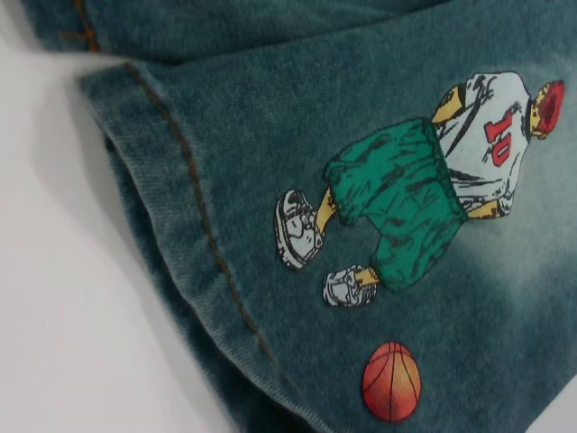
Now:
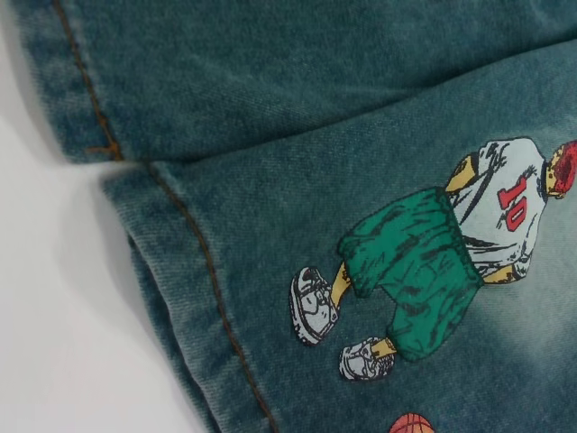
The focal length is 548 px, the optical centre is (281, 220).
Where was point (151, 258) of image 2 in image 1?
[130, 160]
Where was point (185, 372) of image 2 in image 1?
[168, 287]
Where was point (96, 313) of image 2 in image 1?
[70, 219]
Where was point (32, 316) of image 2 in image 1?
out of view
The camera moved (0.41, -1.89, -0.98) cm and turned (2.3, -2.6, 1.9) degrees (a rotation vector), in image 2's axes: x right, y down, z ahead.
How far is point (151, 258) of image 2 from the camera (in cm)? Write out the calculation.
Match in image 1: (130, 160)
Lens distortion: small
Corrected for the turn = (130, 160) rotated by (-2.3, 2.6, -1.9) degrees = (155, 187)
Parallax in y = 187 - 258 = -71 px
Pixels from centre = 187 - 220 = -33 px
Depth = (focal length * move down - pixels from centre * move ahead) / parallax = (548 * (-1.89) - (-33) * (-0.98)) / (-71) = (-1035.72 - 32.34) / (-71) = -1068.06 / (-71) = 15.0 cm
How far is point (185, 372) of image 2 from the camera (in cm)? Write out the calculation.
Match in image 1: (168, 287)
Lens distortion: small
Corrected for the turn = (168, 287) rotated by (-2.3, 2.6, -1.9) degrees = (196, 312)
Parallax in y = 312 - 372 = -60 px
Pixels from centre = 312 - 220 = 92 px
Depth = (focal length * move down - pixels from centre * move ahead) / parallax = (548 * (-1.89) - 92 * (-0.98)) / (-60) = (-1035.72 - (-90.16)) / (-60) = -945.56 / (-60) = 15.8 cm
